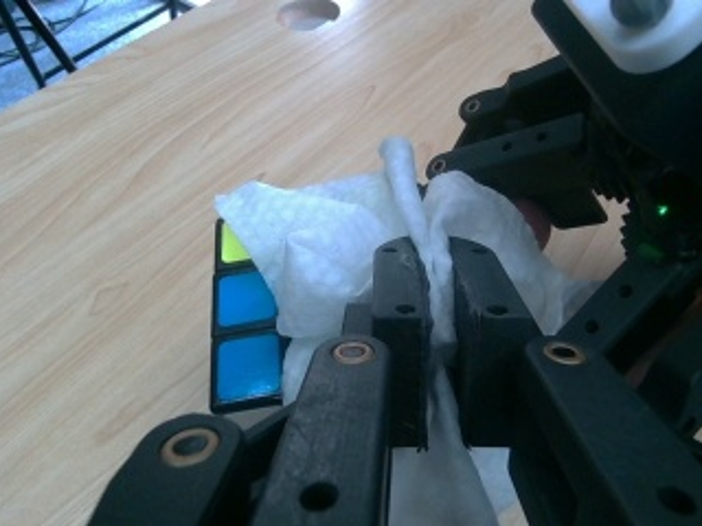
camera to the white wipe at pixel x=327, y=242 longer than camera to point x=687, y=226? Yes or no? Yes
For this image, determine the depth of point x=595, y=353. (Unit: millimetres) Around 68 millimetres.
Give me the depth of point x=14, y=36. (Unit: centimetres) Point x=14, y=36 sits about 107.5 centimetres away.
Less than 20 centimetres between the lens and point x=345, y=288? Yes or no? Yes
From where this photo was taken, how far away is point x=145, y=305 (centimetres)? I'd say 23.1 centimetres.
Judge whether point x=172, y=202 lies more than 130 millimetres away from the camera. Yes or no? Yes
